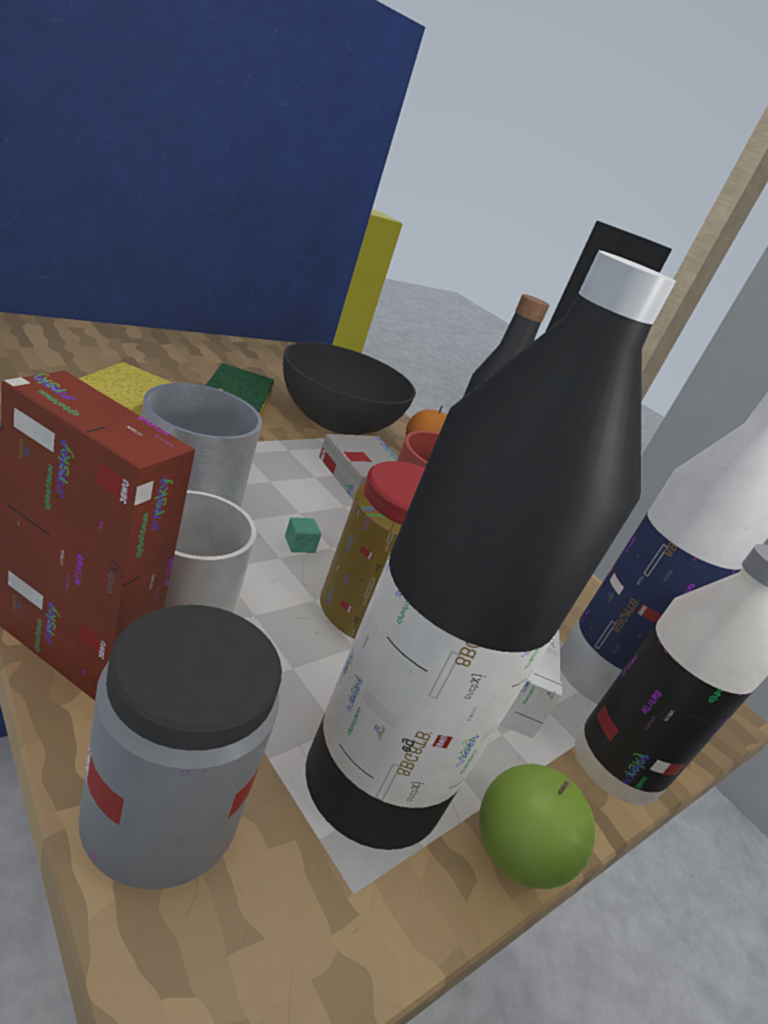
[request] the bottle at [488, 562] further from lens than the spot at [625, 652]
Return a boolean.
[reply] False
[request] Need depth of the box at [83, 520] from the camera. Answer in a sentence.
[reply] The distance between the camera and the box at [83, 520] comes out to 319 mm.
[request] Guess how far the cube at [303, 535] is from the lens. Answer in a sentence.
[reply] The camera sees the cube at [303, 535] at a depth of 542 mm.
